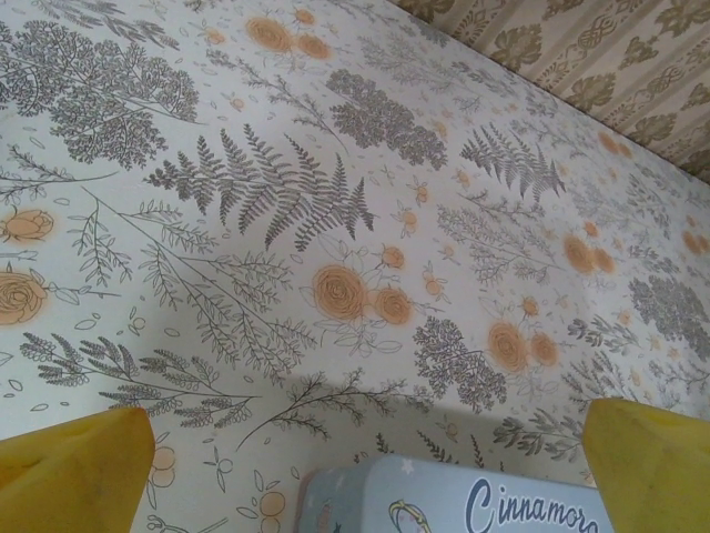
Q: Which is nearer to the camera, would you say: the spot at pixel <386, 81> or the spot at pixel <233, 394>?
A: spot at pixel <233, 394>
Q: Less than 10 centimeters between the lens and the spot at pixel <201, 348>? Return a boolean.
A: false
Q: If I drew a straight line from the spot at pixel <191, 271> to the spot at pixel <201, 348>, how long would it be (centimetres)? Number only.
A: 4.5
